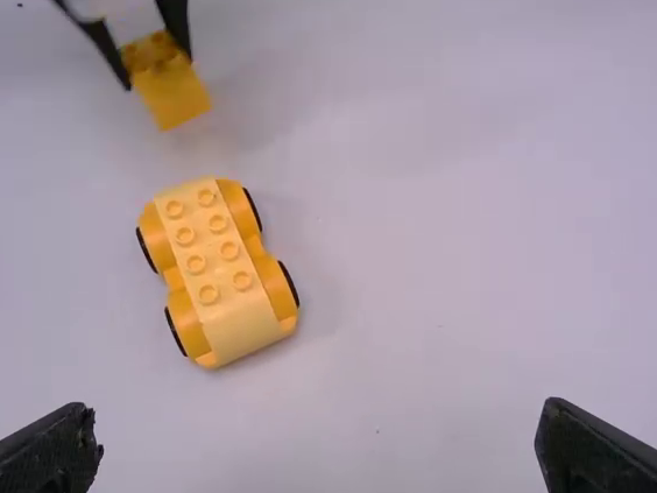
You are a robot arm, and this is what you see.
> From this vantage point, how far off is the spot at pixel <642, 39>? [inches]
about 13.8 in
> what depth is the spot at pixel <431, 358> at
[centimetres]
about 23.1 cm
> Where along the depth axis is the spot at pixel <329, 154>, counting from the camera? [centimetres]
about 28.4 cm
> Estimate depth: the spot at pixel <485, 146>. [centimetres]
about 29.4 cm
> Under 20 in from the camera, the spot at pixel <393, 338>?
yep
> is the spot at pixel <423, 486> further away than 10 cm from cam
yep
